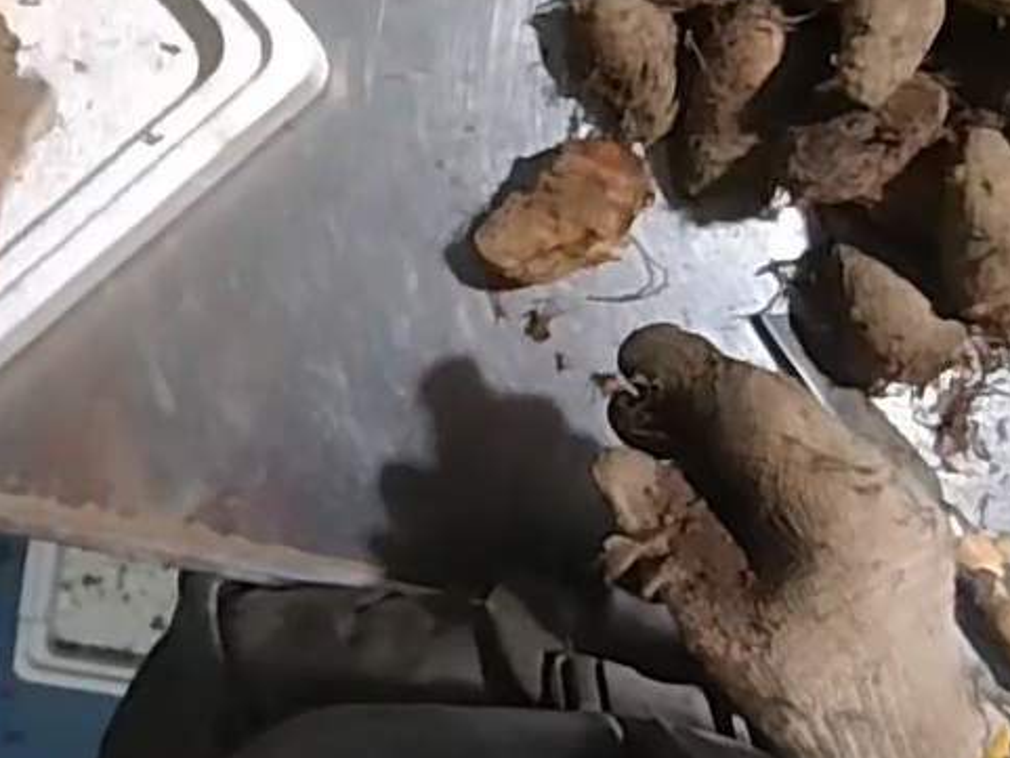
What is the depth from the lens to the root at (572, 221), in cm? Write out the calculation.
Edges: (626, 144), (506, 284)
Physical size across the view ≈ 7.4 cm
Apparent size = √((626 − 506)² + (284 − 144)²) = 184 px
Focal length ≈ 1190 px
Distance = focal length × physical size / apparent size = 1190 × 7.4 / 184 = 47.9 cm
